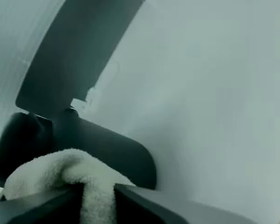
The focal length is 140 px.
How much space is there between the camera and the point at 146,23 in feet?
1.448

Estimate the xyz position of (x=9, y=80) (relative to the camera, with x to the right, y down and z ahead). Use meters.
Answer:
(-0.471, -0.127, 0.370)

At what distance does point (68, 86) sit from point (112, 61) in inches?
7.68

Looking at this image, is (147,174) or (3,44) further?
(3,44)

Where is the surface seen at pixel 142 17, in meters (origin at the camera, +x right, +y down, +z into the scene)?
(0.027, -0.349, 0.479)

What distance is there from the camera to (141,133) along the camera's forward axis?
0.930ft

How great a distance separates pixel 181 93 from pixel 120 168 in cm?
16.6

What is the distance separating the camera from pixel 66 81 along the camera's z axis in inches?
18.11

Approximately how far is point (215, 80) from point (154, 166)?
0.167 meters

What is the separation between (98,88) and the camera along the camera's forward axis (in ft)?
1.652

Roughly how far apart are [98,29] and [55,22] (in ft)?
0.514

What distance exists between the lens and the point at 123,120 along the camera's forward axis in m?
0.338

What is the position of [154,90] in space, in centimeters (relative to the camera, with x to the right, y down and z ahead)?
(3.2, -4.5, 30.4)

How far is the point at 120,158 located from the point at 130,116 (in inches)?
5.99

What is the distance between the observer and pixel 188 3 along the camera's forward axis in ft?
1.083

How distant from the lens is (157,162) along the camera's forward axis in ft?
0.758

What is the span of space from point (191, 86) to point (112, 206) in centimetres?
22.2

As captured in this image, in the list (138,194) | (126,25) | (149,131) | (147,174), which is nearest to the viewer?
(138,194)

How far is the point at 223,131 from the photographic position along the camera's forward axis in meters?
0.186

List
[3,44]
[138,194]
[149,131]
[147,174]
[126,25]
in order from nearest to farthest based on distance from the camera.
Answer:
[138,194]
[147,174]
[149,131]
[3,44]
[126,25]

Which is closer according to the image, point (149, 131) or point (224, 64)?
point (224, 64)

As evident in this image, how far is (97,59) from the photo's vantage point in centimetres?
50.4
